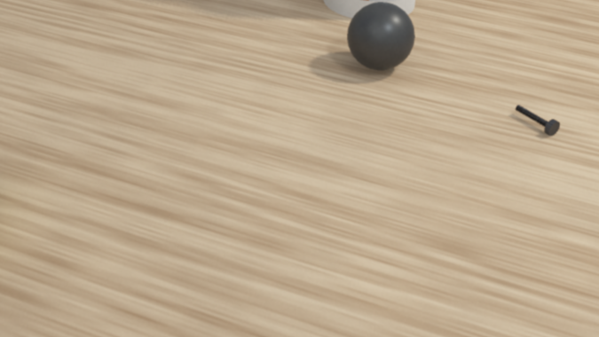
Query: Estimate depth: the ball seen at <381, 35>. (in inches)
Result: 21.9 inches
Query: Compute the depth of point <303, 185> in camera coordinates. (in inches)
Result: 18.7 inches
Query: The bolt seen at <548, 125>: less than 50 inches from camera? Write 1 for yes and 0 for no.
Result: 1
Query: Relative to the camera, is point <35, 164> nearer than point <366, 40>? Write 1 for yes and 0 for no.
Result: 1
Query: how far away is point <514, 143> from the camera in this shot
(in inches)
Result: 20.5 inches
